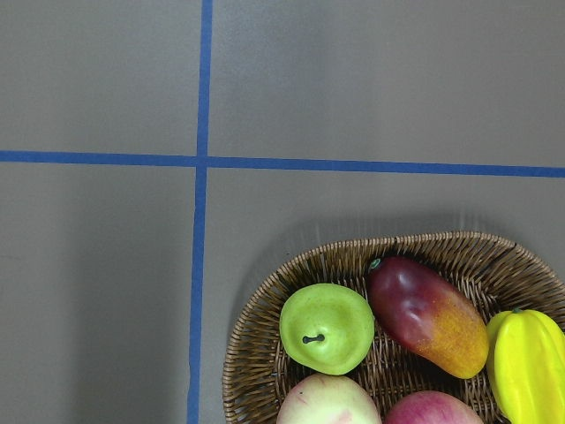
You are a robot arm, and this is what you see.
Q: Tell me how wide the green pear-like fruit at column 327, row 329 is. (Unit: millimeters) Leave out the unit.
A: 74
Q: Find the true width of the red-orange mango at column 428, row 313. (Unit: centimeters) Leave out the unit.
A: 6
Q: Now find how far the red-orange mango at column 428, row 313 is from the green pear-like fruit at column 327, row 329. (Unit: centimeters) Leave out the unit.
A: 8
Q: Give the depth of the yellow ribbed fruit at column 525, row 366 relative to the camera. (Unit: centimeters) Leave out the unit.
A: 31
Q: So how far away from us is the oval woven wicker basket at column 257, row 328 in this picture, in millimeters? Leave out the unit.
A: 343
